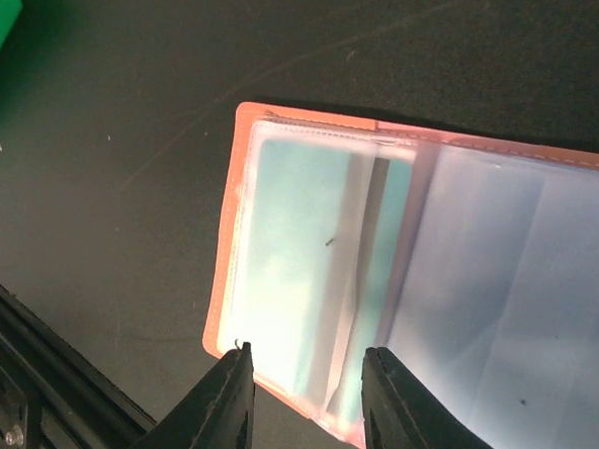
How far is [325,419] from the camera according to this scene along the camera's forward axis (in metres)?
0.134

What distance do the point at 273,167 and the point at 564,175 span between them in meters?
0.086

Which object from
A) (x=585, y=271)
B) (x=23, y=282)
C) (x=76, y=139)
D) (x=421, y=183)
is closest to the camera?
(x=585, y=271)

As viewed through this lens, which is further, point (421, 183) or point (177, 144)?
point (177, 144)

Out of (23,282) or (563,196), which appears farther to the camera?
(23,282)

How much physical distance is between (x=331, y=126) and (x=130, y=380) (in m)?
0.179

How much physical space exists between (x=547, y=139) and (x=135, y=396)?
22.2 cm

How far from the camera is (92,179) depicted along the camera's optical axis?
22.6 centimetres

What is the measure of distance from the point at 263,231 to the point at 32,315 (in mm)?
244

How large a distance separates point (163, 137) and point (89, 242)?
0.091 metres

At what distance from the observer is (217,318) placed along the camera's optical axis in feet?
0.544

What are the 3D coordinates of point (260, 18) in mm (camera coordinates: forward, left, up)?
(149, 15, 77)

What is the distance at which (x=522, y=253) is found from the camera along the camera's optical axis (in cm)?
9.6

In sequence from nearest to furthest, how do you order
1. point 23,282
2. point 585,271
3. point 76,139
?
point 585,271
point 76,139
point 23,282

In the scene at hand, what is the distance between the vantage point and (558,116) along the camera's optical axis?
0.319 ft

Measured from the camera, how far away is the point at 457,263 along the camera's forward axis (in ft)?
0.343

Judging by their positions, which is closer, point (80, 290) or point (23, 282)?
point (80, 290)

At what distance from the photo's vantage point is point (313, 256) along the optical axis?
0.132 meters

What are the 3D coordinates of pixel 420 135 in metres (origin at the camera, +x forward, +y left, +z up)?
(0.113, -0.034, 0.025)

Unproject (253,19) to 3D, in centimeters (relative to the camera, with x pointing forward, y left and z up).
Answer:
(15.1, 1.8, 7.8)

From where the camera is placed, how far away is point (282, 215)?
0.455 ft

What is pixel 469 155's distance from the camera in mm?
103

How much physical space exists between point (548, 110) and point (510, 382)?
69mm
